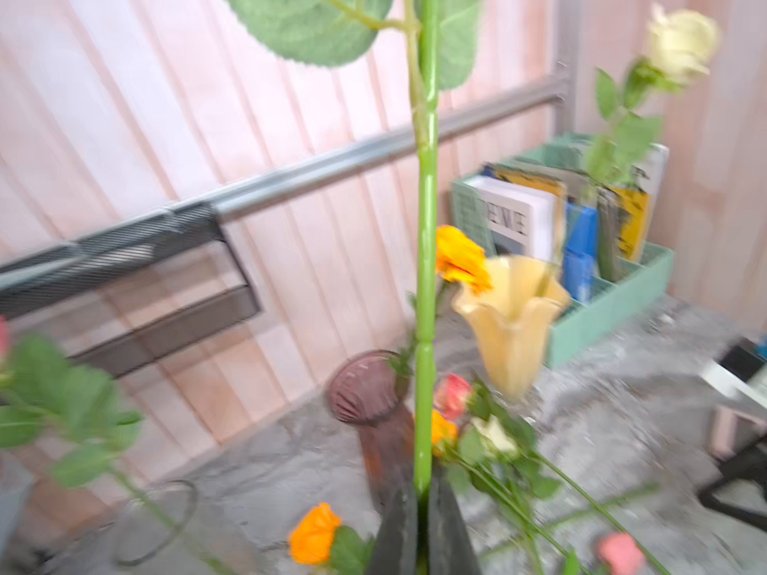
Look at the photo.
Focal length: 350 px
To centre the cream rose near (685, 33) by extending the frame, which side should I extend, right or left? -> Right
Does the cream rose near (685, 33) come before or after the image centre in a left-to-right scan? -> After
